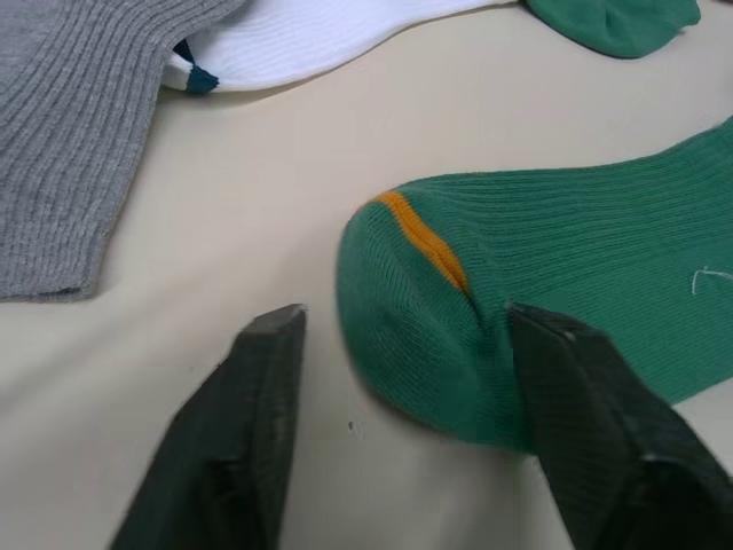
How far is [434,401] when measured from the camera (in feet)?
0.290

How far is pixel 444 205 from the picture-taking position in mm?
114

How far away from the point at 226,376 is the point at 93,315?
5.3 centimetres

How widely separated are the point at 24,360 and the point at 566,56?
238 mm

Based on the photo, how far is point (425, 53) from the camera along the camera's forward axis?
0.189 m

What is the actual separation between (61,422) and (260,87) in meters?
0.109

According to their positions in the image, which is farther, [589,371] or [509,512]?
[509,512]

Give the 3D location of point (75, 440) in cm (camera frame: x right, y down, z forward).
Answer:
(-5.7, 3.3, 8.7)

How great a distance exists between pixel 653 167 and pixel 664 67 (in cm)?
10.6

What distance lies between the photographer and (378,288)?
0.094 metres

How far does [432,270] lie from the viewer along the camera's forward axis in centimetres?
10.2

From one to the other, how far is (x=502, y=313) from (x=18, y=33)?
0.149 meters

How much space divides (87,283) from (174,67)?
63mm

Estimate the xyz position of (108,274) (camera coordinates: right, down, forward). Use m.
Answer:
(-0.061, 0.000, 0.105)

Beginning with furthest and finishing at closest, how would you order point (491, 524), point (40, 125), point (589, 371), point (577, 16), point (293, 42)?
point (577, 16), point (293, 42), point (40, 125), point (491, 524), point (589, 371)

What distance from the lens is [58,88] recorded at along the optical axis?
118mm

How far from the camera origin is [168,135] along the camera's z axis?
0.434 feet

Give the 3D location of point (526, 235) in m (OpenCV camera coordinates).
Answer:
(0.043, -0.010, 0.120)

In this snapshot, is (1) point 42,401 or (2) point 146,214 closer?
(1) point 42,401

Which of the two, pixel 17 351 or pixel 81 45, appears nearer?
pixel 17 351

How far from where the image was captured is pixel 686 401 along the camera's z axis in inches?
4.45

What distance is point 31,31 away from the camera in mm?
123

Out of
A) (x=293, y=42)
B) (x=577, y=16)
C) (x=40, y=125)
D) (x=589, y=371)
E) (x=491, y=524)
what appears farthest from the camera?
(x=577, y=16)
